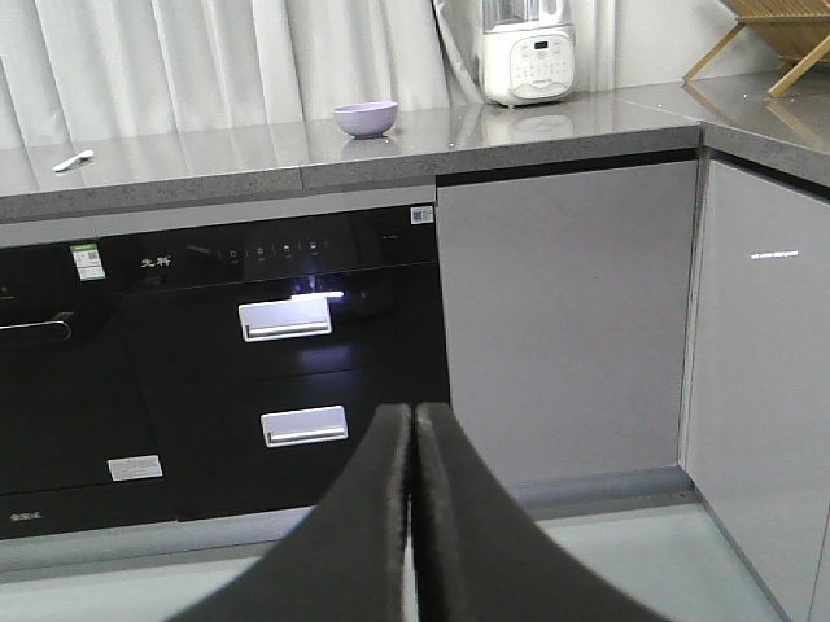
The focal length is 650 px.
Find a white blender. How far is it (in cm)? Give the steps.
Location: (527, 58)
Opposite edges: (480, 53), (573, 53)
Span in pixels = 573 − 480 = 93 px
True span ≈ 22.1 cm
Distance = focal length × true span / span in pixels = 650 × 22.1 / 93 = 154.5 cm
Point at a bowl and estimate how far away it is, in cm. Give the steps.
Location: (365, 118)
Opposite edges: (336, 123), (396, 117)
Span in pixels = √((396 − 336)² + (123 − 117)²) = 60 px
True span ≈ 12.1 cm
Distance = focal length × true span / span in pixels = 650 × 12.1 / 60 = 131.1 cm
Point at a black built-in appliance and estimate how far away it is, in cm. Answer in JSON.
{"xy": [195, 388], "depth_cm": 124.8}
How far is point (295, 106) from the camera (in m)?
1.658
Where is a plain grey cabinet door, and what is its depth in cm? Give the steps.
Location: (559, 325)
Opposite edges: (447, 335), (685, 316)
Span in pixels = √((685 − 447)² + (335 − 316)²) = 239 px
True span ≈ 45.2 cm
Distance = focal length × true span / span in pixels = 650 × 45.2 / 239 = 122.9 cm
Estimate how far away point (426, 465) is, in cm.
9.6
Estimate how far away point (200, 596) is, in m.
1.325
